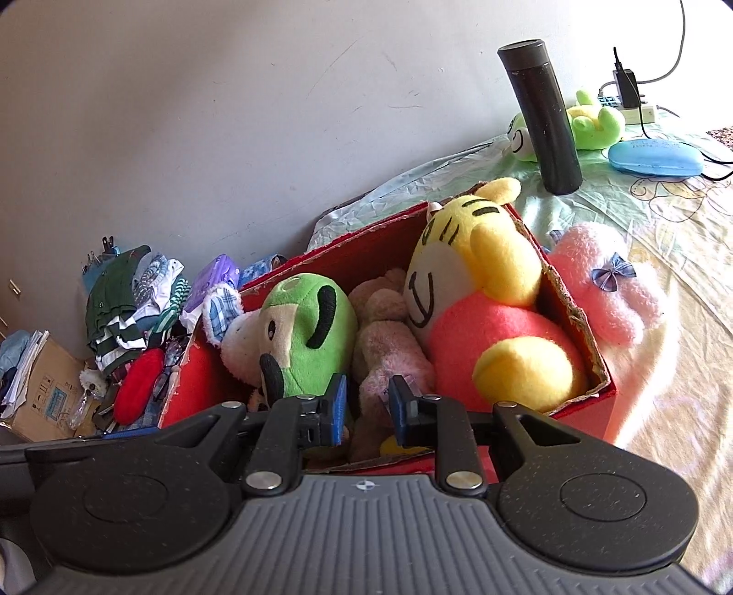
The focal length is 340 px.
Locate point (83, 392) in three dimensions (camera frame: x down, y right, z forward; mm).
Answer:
(311, -926, 796)

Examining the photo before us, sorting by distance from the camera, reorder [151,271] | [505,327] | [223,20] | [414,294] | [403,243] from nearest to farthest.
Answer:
1. [505,327]
2. [414,294]
3. [403,243]
4. [223,20]
5. [151,271]

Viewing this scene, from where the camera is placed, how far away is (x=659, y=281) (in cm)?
24.1

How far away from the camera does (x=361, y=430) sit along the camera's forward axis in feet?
0.668

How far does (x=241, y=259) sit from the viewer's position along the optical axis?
0.828m

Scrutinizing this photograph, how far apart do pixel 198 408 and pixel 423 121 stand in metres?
0.604

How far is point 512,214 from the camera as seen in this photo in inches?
7.85

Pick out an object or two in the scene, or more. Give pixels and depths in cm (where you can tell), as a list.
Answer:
- bed (664, 220)
- pink plush (609, 293): 22.6 cm

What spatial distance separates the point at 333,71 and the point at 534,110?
0.383 metres

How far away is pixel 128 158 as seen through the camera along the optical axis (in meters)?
0.631

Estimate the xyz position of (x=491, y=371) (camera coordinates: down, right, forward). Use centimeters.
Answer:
(2.8, 4.7, 12.1)

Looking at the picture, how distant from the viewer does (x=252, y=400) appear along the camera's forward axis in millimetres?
284

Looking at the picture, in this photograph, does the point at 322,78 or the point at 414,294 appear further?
the point at 322,78

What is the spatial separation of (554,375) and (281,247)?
756 mm

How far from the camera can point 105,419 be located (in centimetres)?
58.1

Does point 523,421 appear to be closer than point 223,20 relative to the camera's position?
Yes

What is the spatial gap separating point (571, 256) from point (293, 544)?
278 mm

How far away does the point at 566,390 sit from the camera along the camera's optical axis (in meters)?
0.114
